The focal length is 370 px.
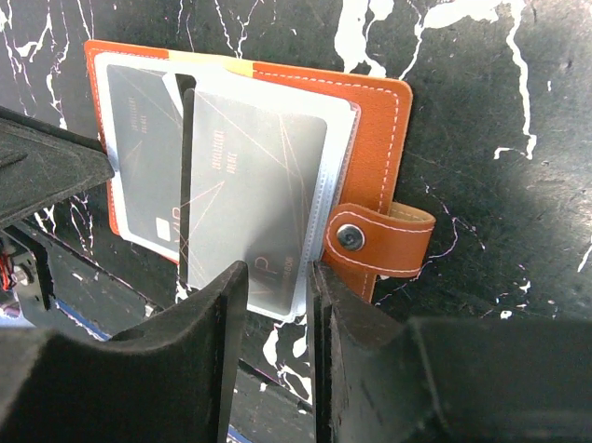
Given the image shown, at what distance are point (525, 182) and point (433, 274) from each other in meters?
0.044

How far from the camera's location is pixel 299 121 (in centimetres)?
12.7

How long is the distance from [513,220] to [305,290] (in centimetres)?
8.3

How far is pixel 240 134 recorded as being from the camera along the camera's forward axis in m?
0.140

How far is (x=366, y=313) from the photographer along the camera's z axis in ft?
0.291

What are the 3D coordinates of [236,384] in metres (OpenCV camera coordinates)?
(-0.038, 0.103, 0.229)

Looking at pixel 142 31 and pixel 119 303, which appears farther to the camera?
pixel 119 303

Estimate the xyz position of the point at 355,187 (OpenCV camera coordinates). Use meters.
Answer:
(0.021, -0.012, 0.131)

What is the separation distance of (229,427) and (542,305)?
0.107 metres

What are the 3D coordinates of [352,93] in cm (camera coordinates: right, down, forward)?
(1.9, -4.2, 12.0)

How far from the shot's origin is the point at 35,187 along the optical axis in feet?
0.522

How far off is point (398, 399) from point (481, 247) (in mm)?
97

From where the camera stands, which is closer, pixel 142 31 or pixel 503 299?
pixel 503 299

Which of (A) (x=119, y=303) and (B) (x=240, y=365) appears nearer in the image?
(B) (x=240, y=365)

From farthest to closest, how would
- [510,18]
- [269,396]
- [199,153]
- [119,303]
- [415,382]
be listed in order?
[119,303] > [269,396] > [199,153] > [510,18] > [415,382]

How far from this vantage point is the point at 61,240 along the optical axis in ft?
0.873

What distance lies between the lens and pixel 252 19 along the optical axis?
13.4 cm

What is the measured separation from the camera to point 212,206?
6.33 inches

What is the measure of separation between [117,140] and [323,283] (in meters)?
0.128

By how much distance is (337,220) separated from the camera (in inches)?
4.82

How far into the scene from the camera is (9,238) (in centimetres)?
29.9

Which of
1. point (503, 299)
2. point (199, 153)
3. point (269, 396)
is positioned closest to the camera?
point (503, 299)

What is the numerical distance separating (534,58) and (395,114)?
0.128 ft
